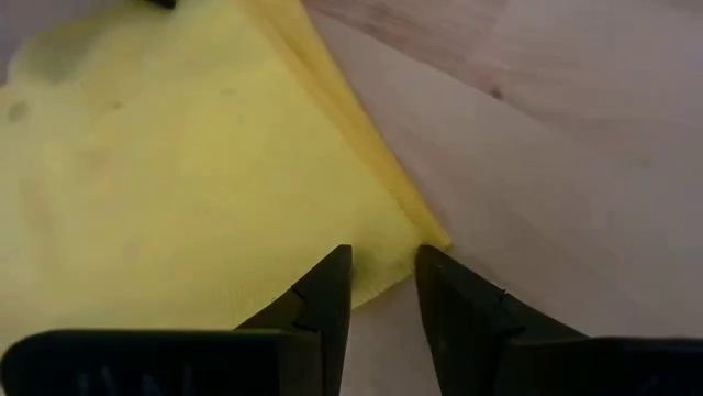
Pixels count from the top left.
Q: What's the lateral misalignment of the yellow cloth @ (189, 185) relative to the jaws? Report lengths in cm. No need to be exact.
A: 8 centimetres left
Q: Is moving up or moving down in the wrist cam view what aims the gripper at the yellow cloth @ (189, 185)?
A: up
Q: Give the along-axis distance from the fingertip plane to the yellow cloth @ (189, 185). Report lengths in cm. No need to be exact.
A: roughly 4 centimetres
